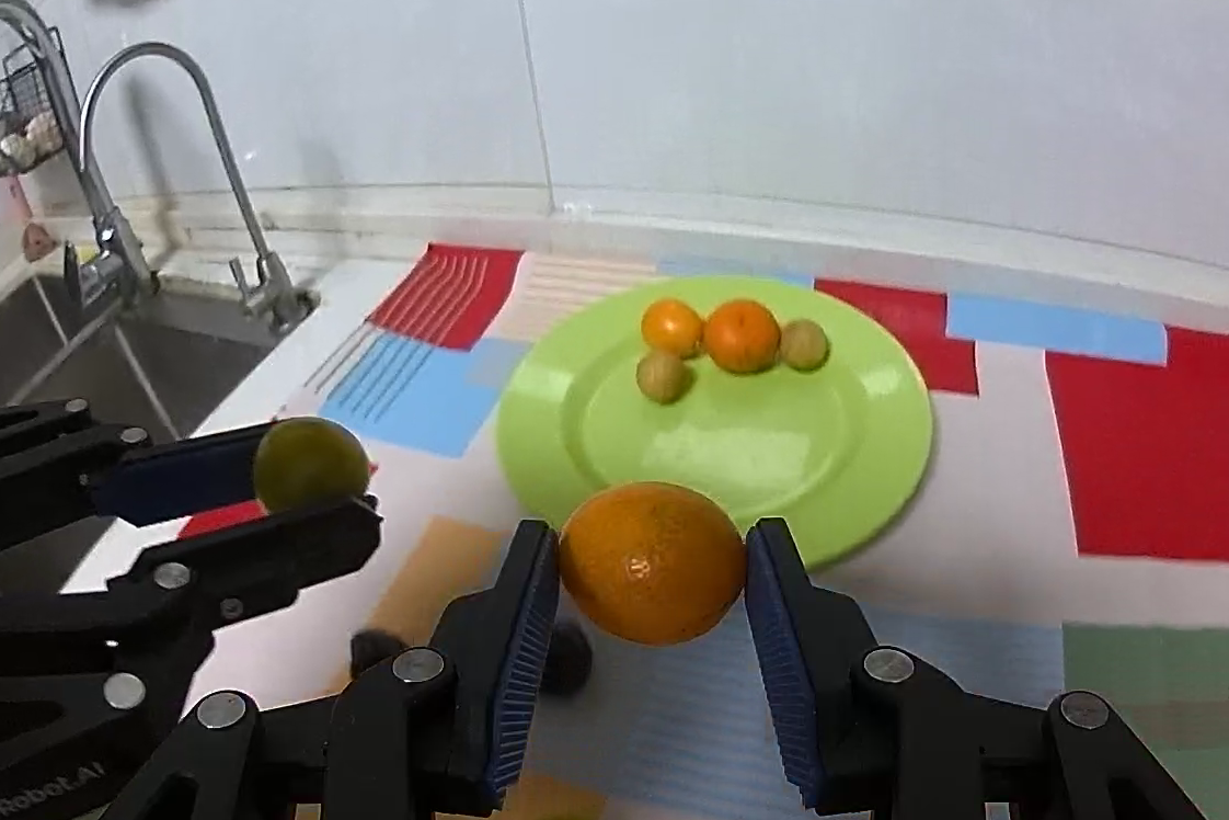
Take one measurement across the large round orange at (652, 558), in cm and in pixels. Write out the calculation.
Physical span: about 2.9 cm
Opposite edges: (652, 482), (652, 646)
Span in the image = 646 - 482 = 164 px
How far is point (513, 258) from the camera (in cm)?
46.8
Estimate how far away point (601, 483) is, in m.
0.31
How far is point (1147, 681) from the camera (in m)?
0.20
